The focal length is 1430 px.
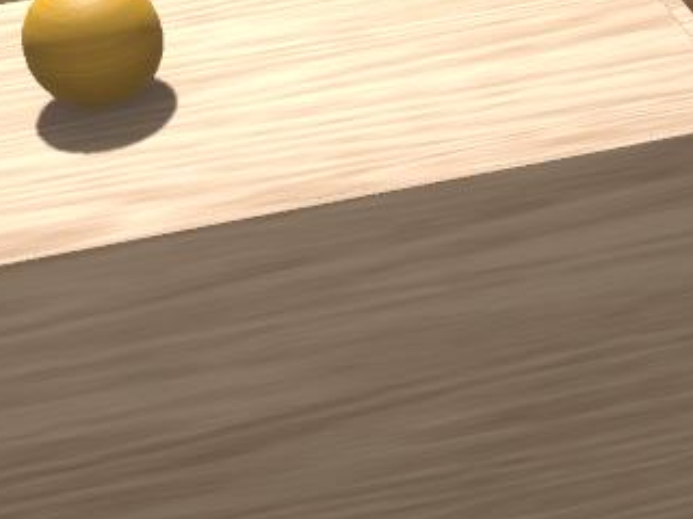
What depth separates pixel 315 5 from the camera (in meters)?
0.692

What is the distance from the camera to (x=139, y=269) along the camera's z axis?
1.820 feet

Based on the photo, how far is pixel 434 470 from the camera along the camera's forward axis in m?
0.640

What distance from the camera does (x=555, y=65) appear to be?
0.615 meters
